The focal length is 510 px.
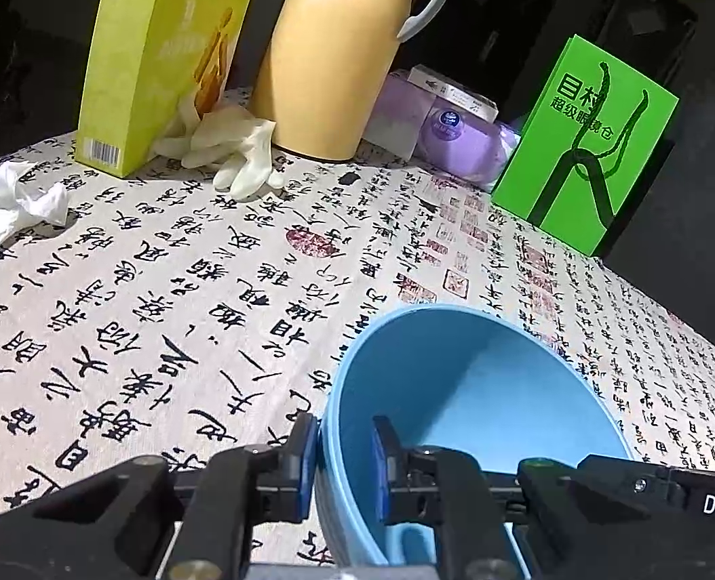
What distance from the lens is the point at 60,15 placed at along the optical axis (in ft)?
7.625

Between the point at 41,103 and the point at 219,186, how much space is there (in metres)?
2.169

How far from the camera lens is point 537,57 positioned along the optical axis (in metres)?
3.731

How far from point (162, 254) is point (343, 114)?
0.307 metres

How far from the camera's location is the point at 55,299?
247 mm

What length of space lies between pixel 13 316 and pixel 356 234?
0.297 metres

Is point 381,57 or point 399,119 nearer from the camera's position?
point 381,57

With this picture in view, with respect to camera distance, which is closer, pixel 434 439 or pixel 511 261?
pixel 434 439

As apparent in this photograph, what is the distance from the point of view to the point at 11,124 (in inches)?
66.16

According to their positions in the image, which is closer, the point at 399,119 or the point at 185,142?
the point at 185,142

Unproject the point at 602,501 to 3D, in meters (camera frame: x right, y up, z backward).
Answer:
(0.045, -0.038, -0.079)

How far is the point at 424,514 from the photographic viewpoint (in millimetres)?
102

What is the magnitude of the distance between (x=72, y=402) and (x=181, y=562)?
179mm

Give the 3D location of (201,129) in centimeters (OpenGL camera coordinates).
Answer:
(-14.3, 14.8, -43.4)

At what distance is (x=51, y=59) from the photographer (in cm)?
242.5

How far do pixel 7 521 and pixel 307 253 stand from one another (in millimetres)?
339

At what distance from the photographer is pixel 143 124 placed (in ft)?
1.214

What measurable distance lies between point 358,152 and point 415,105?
0.122 meters

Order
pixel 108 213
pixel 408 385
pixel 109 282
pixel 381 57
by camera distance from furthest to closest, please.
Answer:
1. pixel 381 57
2. pixel 108 213
3. pixel 109 282
4. pixel 408 385

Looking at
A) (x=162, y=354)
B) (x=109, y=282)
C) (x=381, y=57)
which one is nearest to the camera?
(x=162, y=354)

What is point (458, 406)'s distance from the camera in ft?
0.786

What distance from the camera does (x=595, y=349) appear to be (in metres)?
0.462

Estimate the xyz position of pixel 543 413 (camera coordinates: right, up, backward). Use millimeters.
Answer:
(91, -60, -232)
